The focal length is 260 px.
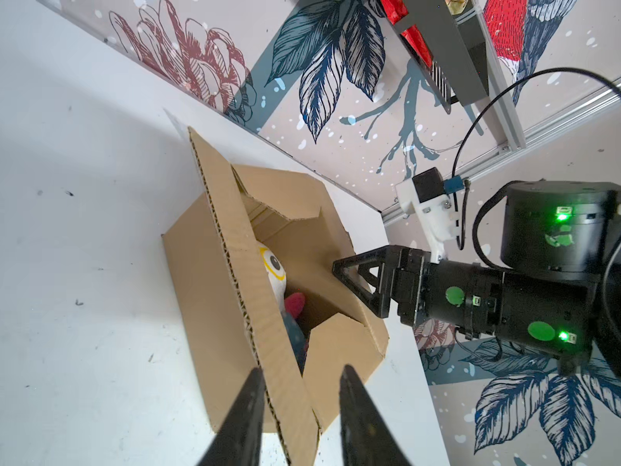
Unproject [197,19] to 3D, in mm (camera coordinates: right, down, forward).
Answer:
(-189, -331, 420)

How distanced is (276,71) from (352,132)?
24.3cm

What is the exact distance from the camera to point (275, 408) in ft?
0.539

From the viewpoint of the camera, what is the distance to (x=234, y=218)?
216mm

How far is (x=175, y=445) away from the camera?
0.881 feet

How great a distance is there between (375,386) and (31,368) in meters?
0.521

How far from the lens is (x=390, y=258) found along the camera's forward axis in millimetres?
253

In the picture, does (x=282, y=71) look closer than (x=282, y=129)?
Yes

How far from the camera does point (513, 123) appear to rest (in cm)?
63.7

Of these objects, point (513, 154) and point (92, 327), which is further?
point (513, 154)

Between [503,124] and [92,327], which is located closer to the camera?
[92,327]

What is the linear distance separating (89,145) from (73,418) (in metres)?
0.278

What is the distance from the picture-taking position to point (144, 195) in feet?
1.125

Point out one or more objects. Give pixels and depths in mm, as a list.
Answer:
- box (192,282): 302 mm

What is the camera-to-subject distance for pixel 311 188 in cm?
36.3

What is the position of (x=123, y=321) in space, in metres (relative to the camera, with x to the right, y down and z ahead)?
(-0.201, 0.088, 0.274)

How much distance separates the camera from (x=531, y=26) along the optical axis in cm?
50.6

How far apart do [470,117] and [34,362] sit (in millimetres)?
871
